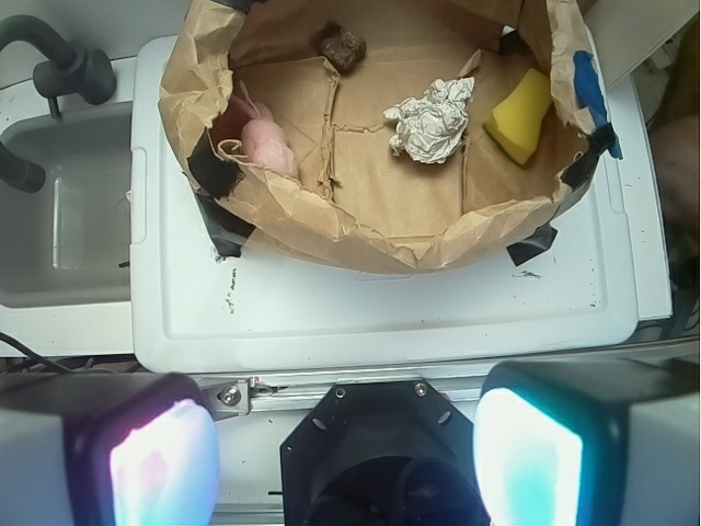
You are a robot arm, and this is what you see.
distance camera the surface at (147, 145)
approx. 30.8 centimetres
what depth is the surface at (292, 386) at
approx. 28.9 centimetres
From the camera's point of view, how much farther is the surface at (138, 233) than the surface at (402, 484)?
approx. 10.2 centimetres
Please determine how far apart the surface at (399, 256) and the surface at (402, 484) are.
approx. 13.7 centimetres
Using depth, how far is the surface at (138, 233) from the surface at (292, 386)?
approx. 18.2 centimetres
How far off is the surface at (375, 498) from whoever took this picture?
approx. 20.2 centimetres
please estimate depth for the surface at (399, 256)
approx. 15.0 centimetres
